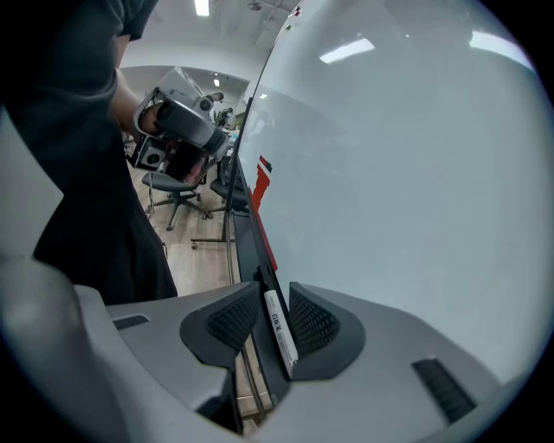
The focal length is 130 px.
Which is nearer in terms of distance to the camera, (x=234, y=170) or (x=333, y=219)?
(x=333, y=219)

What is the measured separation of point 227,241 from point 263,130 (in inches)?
40.88

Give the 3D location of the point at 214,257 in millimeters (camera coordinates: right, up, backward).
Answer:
(-571, -333, -1085)

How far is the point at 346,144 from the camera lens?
96 millimetres

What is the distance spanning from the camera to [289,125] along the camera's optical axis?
18.8cm

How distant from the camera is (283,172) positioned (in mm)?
193

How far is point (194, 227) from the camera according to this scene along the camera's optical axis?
1.243m

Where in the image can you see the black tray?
(252,250)

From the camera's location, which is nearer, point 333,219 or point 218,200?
point 333,219

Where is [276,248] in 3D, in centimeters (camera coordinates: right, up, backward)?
(-0.2, -4.2, -18.9)

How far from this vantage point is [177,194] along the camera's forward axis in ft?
4.112

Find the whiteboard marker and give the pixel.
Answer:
[279, 327]

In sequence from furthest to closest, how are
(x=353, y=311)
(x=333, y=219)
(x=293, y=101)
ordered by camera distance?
1. (x=293, y=101)
2. (x=333, y=219)
3. (x=353, y=311)

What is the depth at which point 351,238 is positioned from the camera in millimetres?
91

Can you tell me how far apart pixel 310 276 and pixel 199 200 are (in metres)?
1.793

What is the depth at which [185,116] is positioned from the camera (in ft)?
0.284

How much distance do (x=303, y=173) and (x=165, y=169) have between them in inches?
7.58

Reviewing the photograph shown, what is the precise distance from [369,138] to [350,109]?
42 millimetres

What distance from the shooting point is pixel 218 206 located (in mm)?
1572
